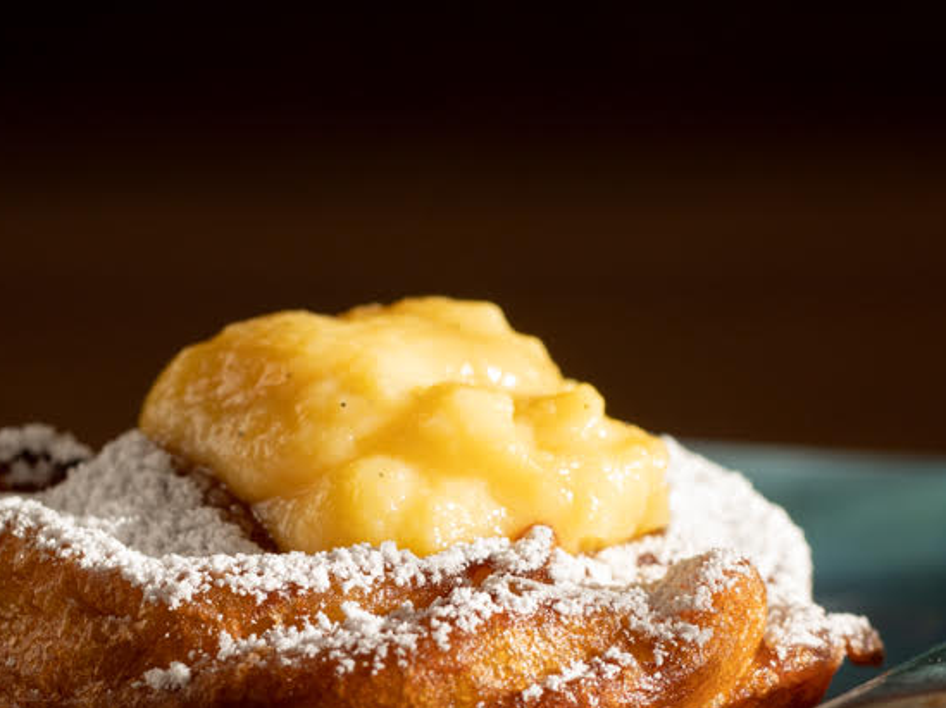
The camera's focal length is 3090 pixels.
Measured along its longest side, the yellow custard cream is about 1.9 inches.
